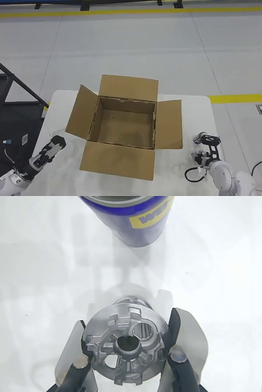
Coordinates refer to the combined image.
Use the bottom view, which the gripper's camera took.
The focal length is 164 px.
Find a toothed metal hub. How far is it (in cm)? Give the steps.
Pixel: (124, 348)
Edge pixels: (107, 306), (148, 378)
Size in the image = √((148 − 107)² + (378 − 306)²) = 83 px
True size ≈ 5.1 cm
Distance from the camera = focal length × true size / size in the image = 164 × 5.1 / 83 = 10.1 cm
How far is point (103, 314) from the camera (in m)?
0.10
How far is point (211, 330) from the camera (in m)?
0.14
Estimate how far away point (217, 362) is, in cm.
15.2
